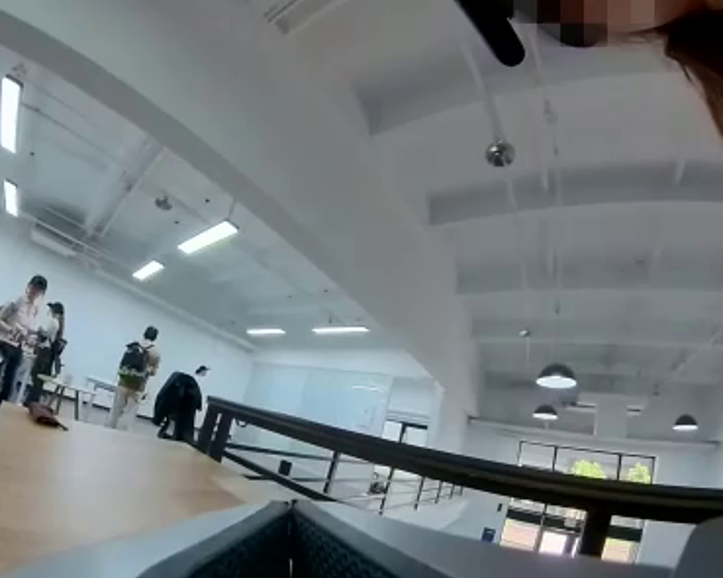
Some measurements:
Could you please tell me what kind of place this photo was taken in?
A large, white-walled indoor space

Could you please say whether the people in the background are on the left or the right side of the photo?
They are on the left side of the photo.

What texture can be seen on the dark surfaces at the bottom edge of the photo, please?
A dotted, mesh-like texture

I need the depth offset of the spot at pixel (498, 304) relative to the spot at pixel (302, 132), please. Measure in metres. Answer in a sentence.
The spot at pixel (498, 304) sits deeper in the scene than the spot at pixel (302, 132), by 3.37 metres.

